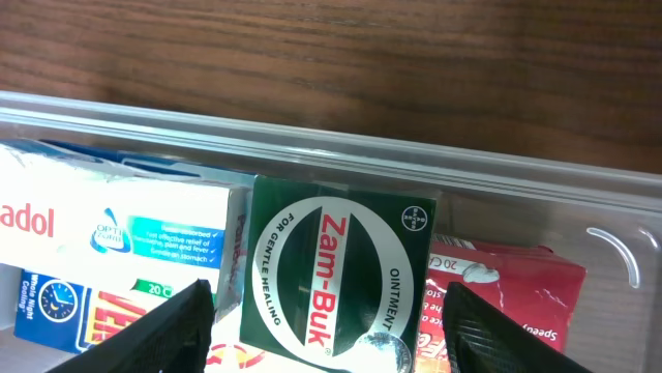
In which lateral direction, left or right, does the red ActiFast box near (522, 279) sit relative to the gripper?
Horizontally, the red ActiFast box near (522, 279) is offset from the gripper to the right.
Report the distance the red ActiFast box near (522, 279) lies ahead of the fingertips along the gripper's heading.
Moving straight along its axis, the tool tip reaches the level of the red ActiFast box near (522, 279) after 0.023m.
